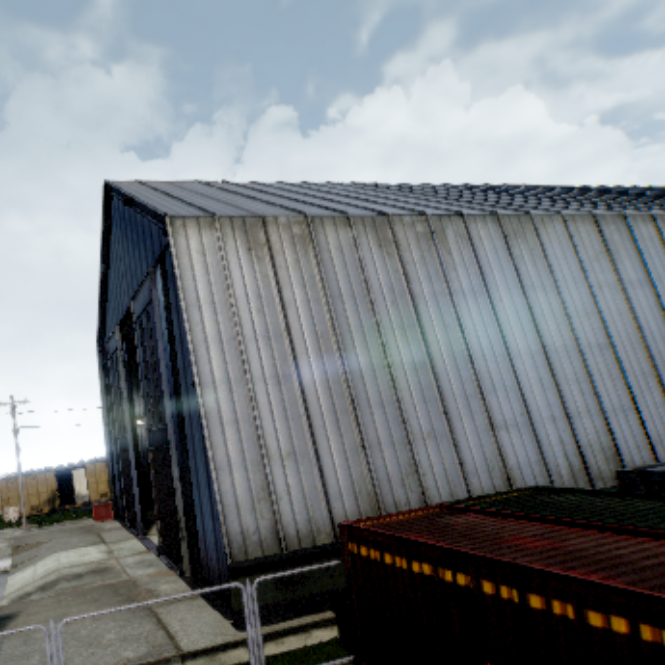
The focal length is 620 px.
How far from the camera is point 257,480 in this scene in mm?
15316

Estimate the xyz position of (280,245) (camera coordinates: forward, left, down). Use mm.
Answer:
(18536, 1632, -2524)

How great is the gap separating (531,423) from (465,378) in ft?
7.99

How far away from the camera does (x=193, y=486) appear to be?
18.3 m

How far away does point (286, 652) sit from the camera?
45.8ft

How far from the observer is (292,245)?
61.3 ft

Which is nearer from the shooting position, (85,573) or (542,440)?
(542,440)

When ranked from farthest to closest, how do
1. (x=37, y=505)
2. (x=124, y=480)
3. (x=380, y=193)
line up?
(x=37, y=505) > (x=124, y=480) > (x=380, y=193)

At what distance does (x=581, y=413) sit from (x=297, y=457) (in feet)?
32.1

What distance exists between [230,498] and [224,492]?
0.20 meters

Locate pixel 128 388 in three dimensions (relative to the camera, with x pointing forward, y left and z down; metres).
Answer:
(32.38, 11.22, 3.06)

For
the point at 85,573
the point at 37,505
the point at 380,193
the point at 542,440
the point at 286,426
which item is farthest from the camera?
the point at 37,505

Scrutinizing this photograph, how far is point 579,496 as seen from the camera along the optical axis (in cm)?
1369

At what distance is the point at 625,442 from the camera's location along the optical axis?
20.8m

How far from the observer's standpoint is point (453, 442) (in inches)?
714

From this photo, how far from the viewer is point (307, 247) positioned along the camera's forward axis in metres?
18.9

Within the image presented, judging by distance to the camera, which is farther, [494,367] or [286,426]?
[494,367]

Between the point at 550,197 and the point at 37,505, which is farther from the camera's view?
the point at 37,505

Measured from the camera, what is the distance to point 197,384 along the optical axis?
15.6 meters

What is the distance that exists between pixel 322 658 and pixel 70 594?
33.2ft

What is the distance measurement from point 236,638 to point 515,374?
11.7 m

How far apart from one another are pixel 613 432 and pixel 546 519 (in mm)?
10788

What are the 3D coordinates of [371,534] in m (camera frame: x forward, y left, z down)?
(11.57, -0.69, 3.85)
